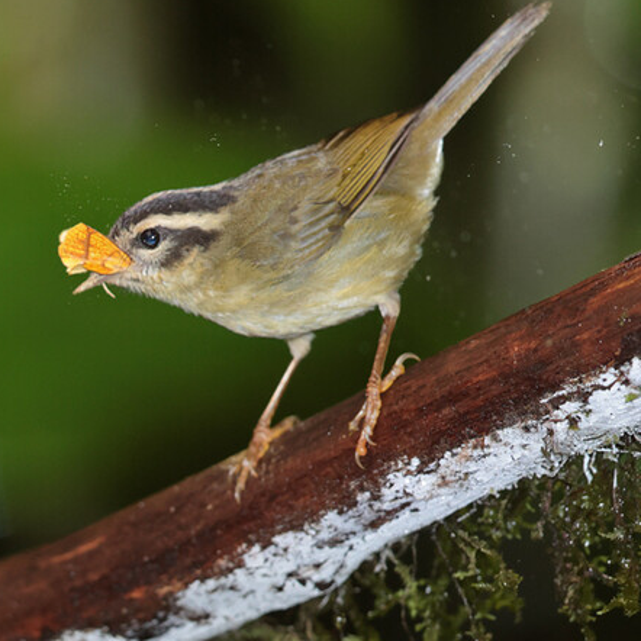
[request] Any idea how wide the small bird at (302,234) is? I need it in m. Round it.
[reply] ~0.06 meters.
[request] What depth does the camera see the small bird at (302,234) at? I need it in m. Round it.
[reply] ~0.34 meters.
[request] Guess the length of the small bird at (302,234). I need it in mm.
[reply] ~126 millimeters.
